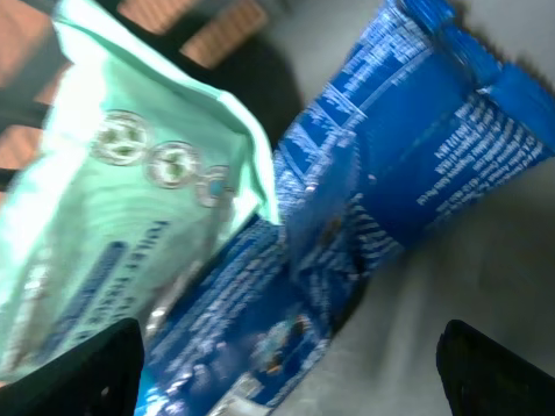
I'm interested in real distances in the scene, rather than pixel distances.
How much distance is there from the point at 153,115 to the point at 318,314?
7.2cm

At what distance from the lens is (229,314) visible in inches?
4.72

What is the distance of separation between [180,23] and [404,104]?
6.4 centimetres

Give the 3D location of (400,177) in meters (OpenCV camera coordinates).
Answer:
(0.031, -0.008, 0.093)

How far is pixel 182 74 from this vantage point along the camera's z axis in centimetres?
10.0

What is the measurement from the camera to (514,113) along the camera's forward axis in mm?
95

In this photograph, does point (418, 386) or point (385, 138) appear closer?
point (385, 138)

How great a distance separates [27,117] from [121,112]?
3.8 centimetres

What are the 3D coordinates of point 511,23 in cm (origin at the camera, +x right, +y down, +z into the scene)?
(6.7, -5.3, 10.5)

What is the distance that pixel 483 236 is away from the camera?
0.111m

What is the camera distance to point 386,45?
0.319ft

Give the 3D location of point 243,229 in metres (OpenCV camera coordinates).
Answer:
(-0.011, 0.007, 0.128)

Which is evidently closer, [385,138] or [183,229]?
[385,138]

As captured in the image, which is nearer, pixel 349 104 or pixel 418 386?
pixel 349 104

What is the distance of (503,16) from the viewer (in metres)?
0.106

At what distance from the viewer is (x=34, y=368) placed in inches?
4.64

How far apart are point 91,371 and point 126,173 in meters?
0.047

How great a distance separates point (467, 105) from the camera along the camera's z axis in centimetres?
9.1

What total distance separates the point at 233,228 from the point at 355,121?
5.5 centimetres

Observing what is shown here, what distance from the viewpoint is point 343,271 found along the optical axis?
0.107 meters

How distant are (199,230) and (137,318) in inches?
1.47
